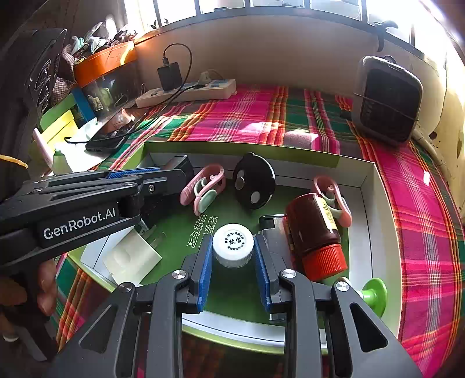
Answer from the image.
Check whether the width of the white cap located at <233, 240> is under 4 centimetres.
yes
